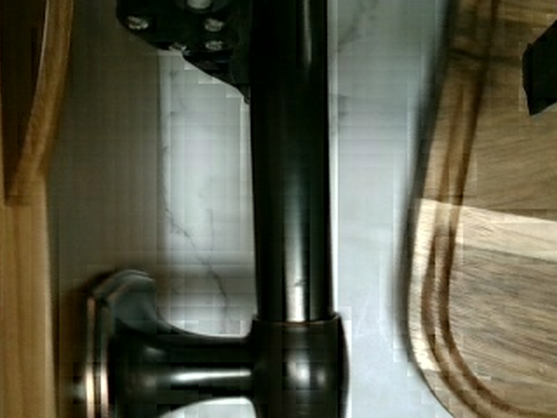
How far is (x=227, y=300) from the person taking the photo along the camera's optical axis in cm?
22.1

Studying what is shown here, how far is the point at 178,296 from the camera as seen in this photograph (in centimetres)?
22.1

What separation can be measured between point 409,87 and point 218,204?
91 mm

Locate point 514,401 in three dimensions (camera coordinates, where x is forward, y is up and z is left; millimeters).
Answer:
(202, -72, -88)

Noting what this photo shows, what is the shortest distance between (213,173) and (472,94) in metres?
0.11

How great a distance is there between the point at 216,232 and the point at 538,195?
0.411 feet

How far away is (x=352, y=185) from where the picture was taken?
0.22m

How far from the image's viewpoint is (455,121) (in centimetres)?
20.2

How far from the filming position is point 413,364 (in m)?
0.22

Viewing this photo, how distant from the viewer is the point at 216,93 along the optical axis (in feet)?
0.72

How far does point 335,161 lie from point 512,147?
0.220 feet

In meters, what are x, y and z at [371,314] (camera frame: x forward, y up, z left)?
(0.218, -0.043, -0.038)

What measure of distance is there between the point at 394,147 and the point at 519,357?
0.305 ft

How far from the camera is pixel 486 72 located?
0.20 metres

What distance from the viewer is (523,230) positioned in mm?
201

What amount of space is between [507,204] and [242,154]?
0.342ft

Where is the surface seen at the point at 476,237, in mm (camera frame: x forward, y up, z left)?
(202, -11, -74)

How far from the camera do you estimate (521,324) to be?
202 millimetres
